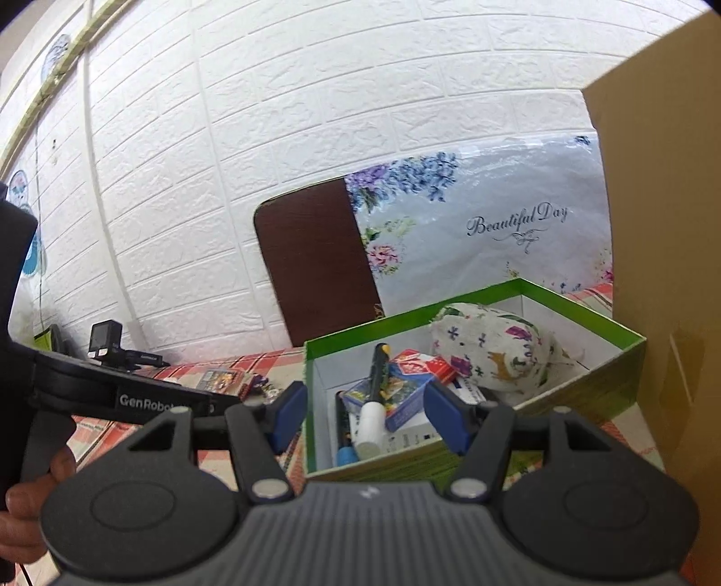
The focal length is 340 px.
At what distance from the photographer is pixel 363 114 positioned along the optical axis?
0.46 m

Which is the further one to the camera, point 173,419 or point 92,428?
point 92,428

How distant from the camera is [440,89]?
0.43 m

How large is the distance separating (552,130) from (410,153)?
0.24 metres

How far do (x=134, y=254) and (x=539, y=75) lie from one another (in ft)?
2.73

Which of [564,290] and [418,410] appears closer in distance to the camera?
[418,410]

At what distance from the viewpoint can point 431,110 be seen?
44.4cm

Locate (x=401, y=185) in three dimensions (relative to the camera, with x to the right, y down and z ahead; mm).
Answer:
(47, -183, 465)

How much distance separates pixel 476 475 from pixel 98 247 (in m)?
0.84

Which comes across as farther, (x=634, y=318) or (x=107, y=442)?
(x=107, y=442)

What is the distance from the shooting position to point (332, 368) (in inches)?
15.32

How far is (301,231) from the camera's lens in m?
0.51

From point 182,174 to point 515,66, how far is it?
1.987ft

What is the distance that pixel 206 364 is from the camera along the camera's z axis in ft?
1.90

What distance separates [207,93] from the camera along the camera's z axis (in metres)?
0.45

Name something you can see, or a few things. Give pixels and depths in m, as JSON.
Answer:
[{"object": "green box", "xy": [586, 396], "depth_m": 0.203}]

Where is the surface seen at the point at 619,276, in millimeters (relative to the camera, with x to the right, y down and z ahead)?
(239, -33, 255)

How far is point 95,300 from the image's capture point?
0.62m
